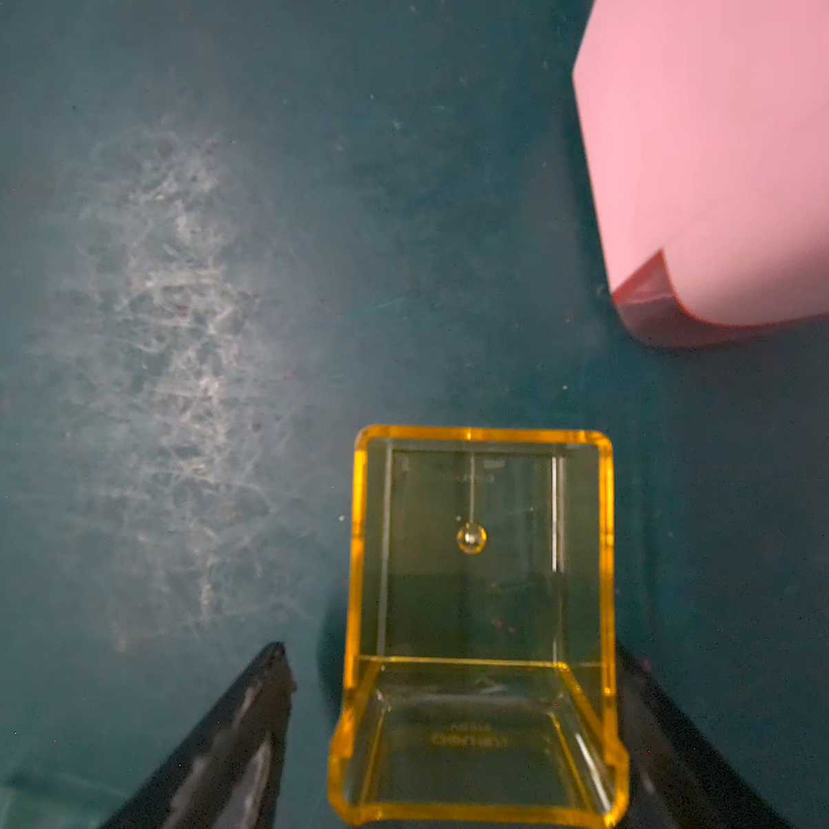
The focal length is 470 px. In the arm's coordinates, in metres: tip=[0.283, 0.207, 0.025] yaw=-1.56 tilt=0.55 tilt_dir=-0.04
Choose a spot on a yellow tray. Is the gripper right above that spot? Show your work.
Yellow tray: at (481, 559)
Going straight down, the gripper lands at: (432, 648)
Gap right in the image ~ 0.011 m
Gap up in the image ~ 0.018 m
Image right, in the arm's axes = (cos(yaw), sin(yaw)) = (cos(-1.56), sin(-1.56)) = (0.011, -1.000)
Image up, in the arm's axes = (-sin(yaw), cos(yaw)) = (1.000, 0.011)
Move = gap right * image right + gap up * image up = 0.011 * (0.011, -1.000) + 0.018 * (1.000, 0.011) = (0.018, -0.011) m
Target = tip + move = (0.283, 0.207) + (0.018, -0.011) = (0.301, 0.196) m
Distance to move = sqrt(0.018**2 + (-0.011)**2) = 0.021 m
Lined up (within 0.02 m)? 0.021 >= 0.02, so no
